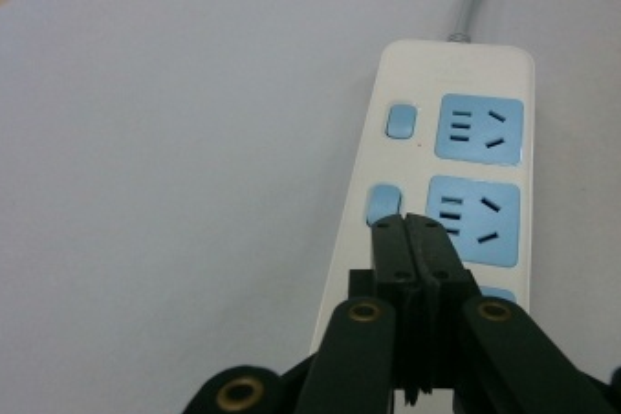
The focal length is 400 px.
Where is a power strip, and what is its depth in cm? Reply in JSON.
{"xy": [446, 151], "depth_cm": 16.1}
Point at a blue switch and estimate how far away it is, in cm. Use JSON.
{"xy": [402, 114], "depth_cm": 17.2}
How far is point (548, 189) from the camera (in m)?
0.183
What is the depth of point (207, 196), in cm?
19.6
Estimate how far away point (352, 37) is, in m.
0.239
